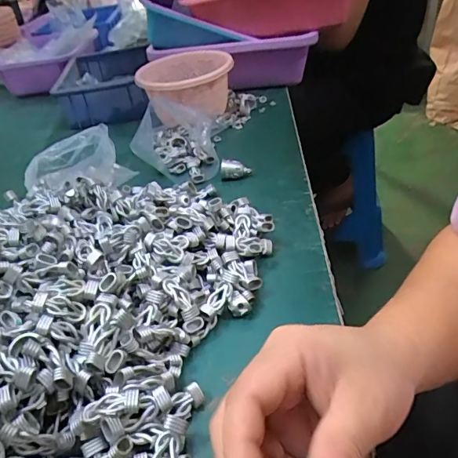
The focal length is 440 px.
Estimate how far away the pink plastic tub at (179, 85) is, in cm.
63.4
